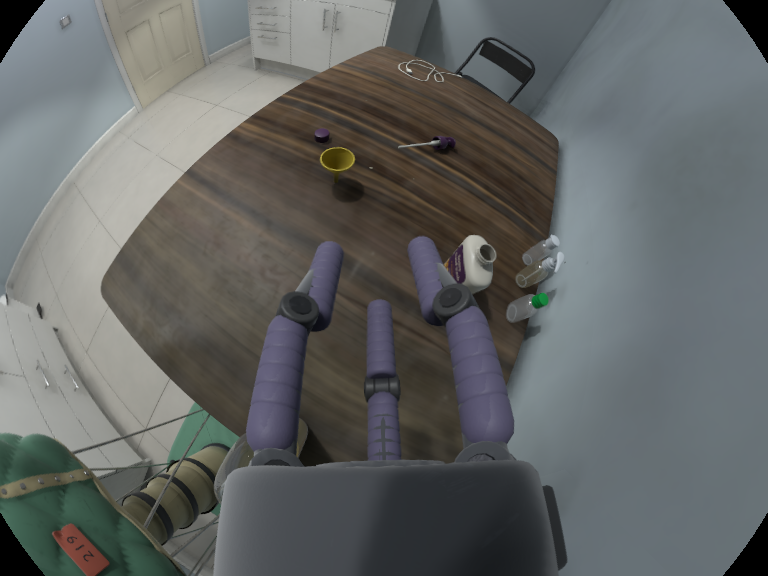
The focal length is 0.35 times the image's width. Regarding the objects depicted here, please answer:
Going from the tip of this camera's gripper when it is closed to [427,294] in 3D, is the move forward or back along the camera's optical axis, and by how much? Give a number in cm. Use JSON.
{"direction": "back", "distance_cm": 3.4}

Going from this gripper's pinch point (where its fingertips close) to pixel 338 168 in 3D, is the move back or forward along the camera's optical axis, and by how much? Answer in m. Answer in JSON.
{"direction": "forward", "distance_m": 0.306}

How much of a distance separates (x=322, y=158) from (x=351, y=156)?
5.0cm

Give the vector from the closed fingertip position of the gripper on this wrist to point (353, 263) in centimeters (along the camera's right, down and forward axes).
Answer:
(-4.4, -3.7, 28.6)

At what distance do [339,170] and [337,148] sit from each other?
2.17 inches

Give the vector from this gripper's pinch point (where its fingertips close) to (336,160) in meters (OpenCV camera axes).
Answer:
(-0.080, -0.221, 0.297)

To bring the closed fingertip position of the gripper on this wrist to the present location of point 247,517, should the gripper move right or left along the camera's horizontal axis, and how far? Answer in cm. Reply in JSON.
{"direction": "left", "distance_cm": 1.9}

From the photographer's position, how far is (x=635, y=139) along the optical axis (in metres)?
0.303

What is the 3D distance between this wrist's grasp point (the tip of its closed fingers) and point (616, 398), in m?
0.288

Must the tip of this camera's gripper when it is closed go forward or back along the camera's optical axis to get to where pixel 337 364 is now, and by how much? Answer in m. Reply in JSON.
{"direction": "forward", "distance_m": 0.234}

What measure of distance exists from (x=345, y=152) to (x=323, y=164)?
0.172 feet

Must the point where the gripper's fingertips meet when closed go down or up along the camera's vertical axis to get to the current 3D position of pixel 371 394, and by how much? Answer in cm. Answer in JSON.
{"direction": "down", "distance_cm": 5.0}

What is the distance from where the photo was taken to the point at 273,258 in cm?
39.5

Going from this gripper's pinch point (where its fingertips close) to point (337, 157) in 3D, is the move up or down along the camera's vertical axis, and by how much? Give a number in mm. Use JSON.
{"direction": "up", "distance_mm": 226}

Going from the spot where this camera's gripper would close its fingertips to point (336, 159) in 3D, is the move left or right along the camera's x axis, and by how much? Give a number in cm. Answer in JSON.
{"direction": "left", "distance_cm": 8.0}

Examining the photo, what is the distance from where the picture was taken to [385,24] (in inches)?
39.87

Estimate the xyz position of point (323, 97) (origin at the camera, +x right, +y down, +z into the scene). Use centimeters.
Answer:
(-15.2, -47.7, 54.3)

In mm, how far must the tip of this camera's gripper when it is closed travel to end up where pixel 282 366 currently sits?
71

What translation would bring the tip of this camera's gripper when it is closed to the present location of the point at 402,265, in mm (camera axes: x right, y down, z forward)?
(33, -35, 301)

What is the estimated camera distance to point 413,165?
0.508 m
